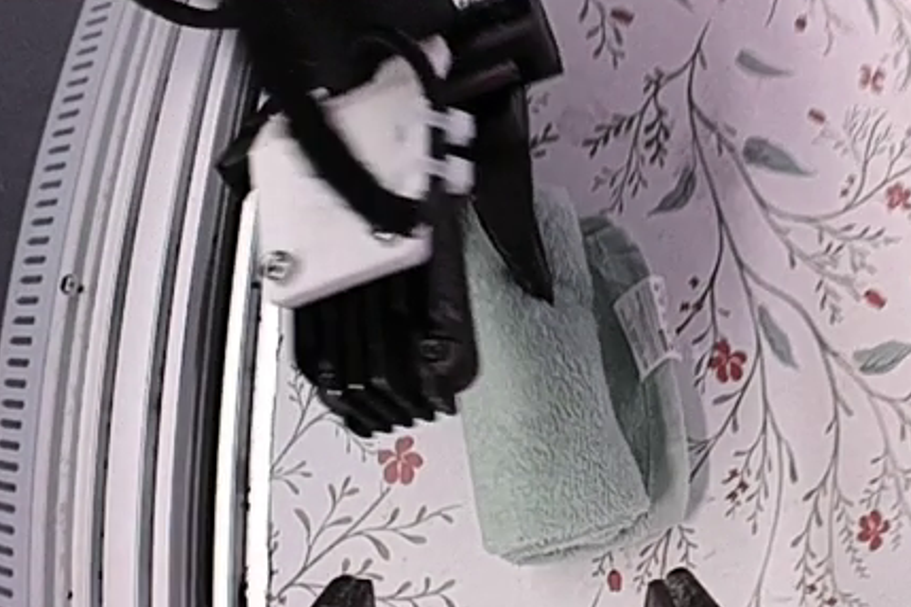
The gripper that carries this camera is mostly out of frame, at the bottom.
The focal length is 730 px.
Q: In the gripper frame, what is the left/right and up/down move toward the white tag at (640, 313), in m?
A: right by 0.051 m, down by 0.051 m
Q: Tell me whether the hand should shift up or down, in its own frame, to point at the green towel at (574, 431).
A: down
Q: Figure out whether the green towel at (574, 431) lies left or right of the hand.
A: right
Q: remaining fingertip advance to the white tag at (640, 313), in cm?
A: 16.3 cm
